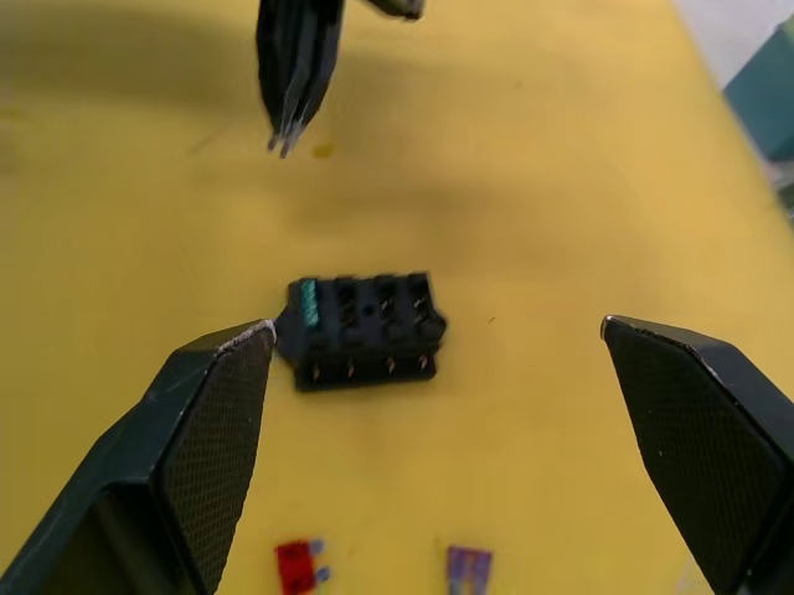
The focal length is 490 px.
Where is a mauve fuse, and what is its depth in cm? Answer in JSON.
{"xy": [468, 568], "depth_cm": 19.3}
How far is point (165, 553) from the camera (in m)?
0.06
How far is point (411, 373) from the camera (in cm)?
21.8
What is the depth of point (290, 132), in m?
0.23
